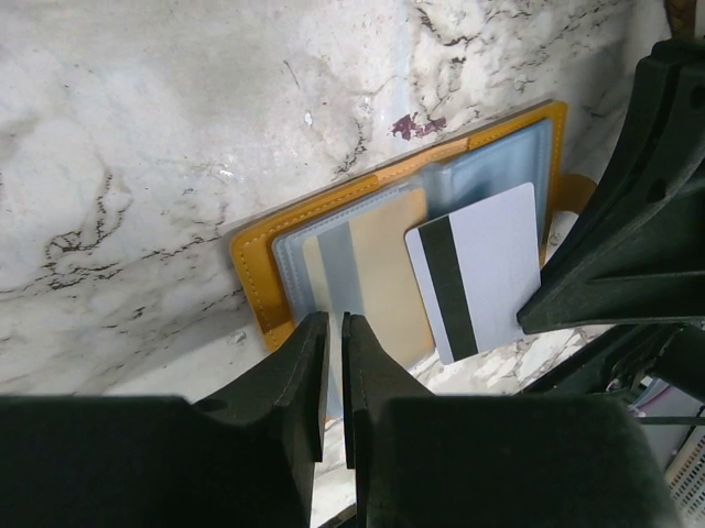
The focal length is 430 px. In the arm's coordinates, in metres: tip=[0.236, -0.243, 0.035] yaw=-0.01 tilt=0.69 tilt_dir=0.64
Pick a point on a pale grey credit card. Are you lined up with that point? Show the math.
Pale grey credit card: at (485, 264)
Where the gripper would land if it went straight down: (318, 307)
Offset right in the picture ≈ 0.075 m
Offset up in the picture ≈ 0.002 m
Picture right, in the arm's axes = (cos(yaw), sin(yaw)) = (cos(-0.01), sin(-0.01)) = (1.000, -0.010)
Picture up, in the arm's axes = (-sin(yaw), cos(yaw)) = (0.010, 1.000)
Move = offset right × picture right + offset up × picture up = 0.075 × (1.000, -0.010) + 0.002 × (0.010, 1.000) = (0.075, 0.001) m
Target = tip + move = (0.236, -0.243) + (0.075, 0.001) = (0.311, -0.242) m
Distance to move = √(0.075² + 0.001²) = 0.075 m
Lined up (within 0.02 m)? 0.075 ≥ 0.02, so no
